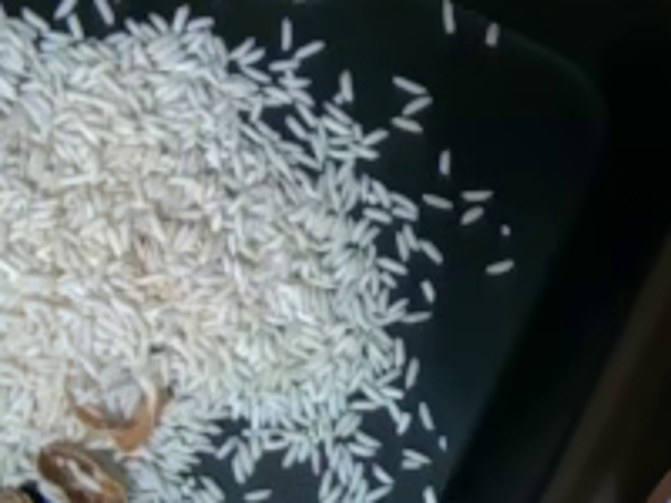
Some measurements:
Query: What's the range from the camera to pixel (394,95)? Use mm. Number only.
Result: 240
Query: camera to pixel (598,316) distance pls
Use mm. Number only.
Result: 218
Query: Checking: how far is pixel (55,58) from my camera right now? Use mm. Number only.
Result: 240
Query: How far from pixel (176,377) is pixel (290,45)? Use mm. Number only.
Result: 74
Query: Give the depth of pixel (176,377) relative to the camera. Use mm. Number only.
Result: 238
Query: How far apart, point to point, are pixel (410,176) and pixel (317,182)? Use mm. Number only.
Result: 20
